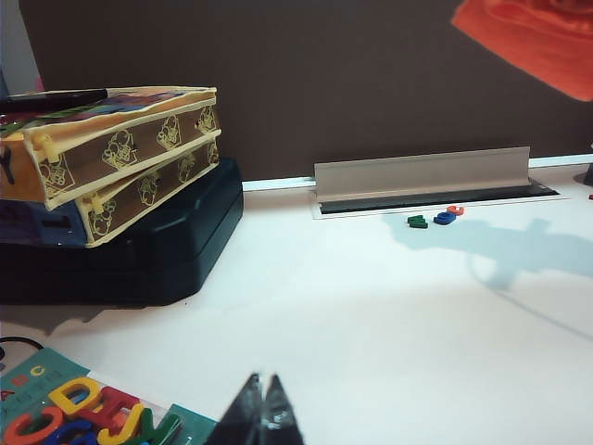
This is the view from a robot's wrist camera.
Q: From where this photo was taken, how far away is the orange cloth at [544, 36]? Answer in cm.
A: 37.9
Q: Is the orange cloth sitting left or right of the fingertips?
A: right
